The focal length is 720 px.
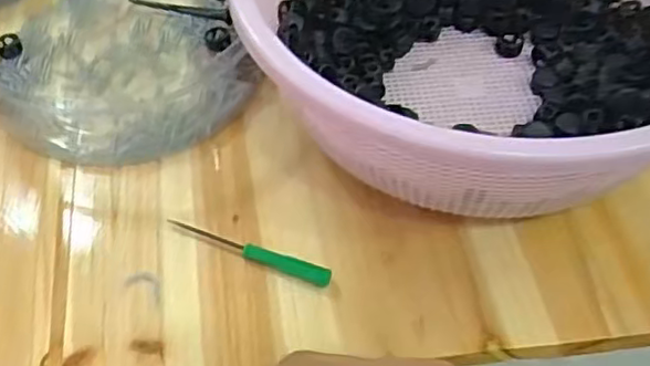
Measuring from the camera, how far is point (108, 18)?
0.513 metres

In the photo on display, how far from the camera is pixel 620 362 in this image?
4.032 ft

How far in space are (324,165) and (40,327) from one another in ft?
0.608

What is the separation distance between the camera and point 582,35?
47.1cm

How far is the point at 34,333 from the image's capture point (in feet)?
1.178

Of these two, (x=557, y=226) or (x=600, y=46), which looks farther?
(x=600, y=46)

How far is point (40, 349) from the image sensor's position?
0.354m

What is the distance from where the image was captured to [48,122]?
1.474 feet

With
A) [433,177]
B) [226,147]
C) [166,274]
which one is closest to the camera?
[433,177]

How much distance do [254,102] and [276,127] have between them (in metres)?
0.026

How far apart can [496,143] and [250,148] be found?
16.2cm

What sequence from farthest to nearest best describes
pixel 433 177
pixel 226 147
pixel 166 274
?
pixel 226 147 → pixel 166 274 → pixel 433 177

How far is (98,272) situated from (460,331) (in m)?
0.194

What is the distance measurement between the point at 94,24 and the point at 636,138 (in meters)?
0.368

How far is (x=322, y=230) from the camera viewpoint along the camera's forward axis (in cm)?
39.9

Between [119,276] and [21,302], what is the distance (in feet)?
0.179

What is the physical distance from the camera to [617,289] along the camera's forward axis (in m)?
0.379

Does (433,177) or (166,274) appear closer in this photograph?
(433,177)

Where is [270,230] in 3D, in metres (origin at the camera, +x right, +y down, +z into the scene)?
(-0.031, 0.027, 0.400)

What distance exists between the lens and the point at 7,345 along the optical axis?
0.356m

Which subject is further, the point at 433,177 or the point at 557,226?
the point at 557,226

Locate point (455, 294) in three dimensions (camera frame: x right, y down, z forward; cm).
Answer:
(6.7, 5.7, 37.2)

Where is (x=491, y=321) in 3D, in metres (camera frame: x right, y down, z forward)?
(0.082, 0.069, 0.363)
